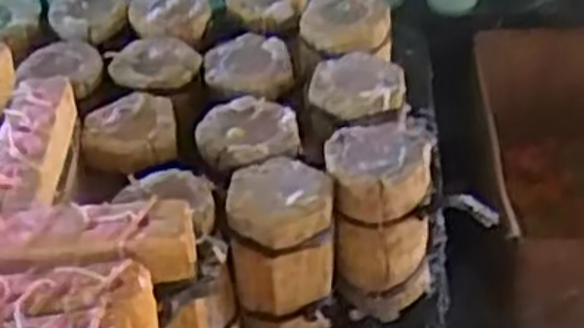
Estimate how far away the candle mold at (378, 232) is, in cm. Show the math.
Opposite edges: (379, 123), (379, 320)
Physical span ≈ 18.7 cm
Span in pixels = 320 - 123 = 197 px
Focal length ≈ 930 px
Distance = focal length · physical span / span in pixels = 930 · 18.7 / 197 = 88.3 cm
